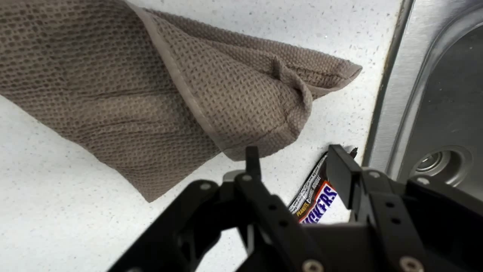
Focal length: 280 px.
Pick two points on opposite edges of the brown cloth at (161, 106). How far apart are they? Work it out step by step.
Actual size: about 16.3 cm
Edge pixels: (139, 192), (185, 17)
Size in the image = sqrt((185 - 139)^2 + (192 - 17)^2) = 181 px
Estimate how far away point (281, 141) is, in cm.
22.2
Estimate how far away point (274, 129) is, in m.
0.214
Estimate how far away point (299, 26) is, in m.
0.221
